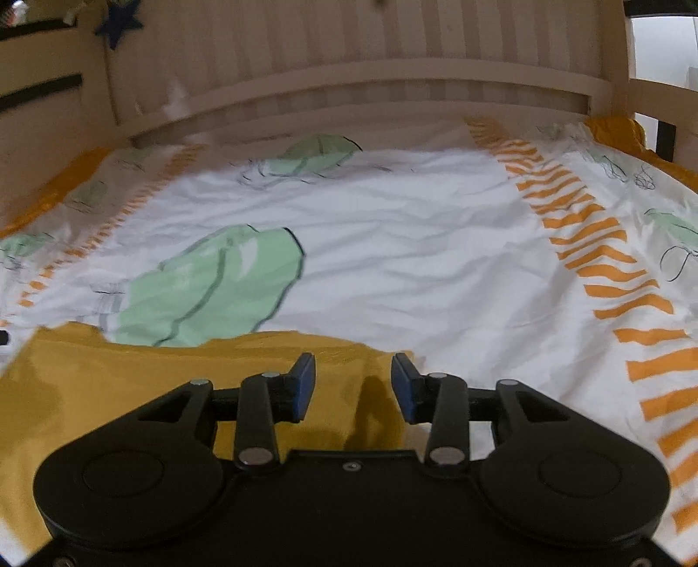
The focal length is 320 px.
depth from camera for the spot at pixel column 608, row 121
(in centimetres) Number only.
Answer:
63.4
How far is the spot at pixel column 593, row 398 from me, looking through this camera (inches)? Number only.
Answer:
5.6
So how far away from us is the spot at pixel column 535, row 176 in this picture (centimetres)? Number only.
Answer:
41.9
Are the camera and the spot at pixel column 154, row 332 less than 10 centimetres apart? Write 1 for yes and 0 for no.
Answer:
0
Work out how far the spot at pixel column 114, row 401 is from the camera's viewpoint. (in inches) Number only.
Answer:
7.2
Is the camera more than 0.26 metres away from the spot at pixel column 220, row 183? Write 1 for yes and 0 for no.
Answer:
1
